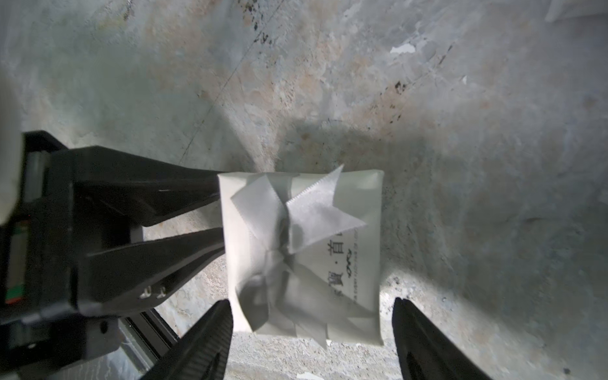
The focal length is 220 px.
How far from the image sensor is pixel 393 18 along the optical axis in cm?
10.9

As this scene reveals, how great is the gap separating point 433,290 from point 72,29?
0.405m

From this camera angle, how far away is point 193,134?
0.180 m

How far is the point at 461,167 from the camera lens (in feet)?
0.341

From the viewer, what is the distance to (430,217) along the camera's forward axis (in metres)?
0.112

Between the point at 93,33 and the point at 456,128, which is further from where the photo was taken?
the point at 93,33

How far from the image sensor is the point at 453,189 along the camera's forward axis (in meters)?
0.107

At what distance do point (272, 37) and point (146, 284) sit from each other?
147 mm

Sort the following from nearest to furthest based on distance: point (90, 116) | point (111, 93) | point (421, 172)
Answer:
point (421, 172), point (111, 93), point (90, 116)

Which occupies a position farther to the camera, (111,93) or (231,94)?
(111,93)

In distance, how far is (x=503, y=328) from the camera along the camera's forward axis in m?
0.104

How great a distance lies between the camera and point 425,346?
7.6cm

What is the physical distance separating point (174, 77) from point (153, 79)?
0.028 m

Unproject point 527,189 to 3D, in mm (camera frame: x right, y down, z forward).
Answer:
(98, 0, 94)

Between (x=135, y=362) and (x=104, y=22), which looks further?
(x=135, y=362)

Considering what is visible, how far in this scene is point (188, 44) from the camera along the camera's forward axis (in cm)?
17.0

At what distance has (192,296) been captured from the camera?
205 mm

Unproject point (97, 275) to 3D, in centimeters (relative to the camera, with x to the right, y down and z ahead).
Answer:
(-8.6, 3.3, 9.3)

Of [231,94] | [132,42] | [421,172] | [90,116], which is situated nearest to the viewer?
[421,172]

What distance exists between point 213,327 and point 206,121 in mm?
138

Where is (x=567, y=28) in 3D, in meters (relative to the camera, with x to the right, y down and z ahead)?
(0.104, -0.060, 0.083)

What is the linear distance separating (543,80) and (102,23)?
342 millimetres

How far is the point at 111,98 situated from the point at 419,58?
10.96 inches
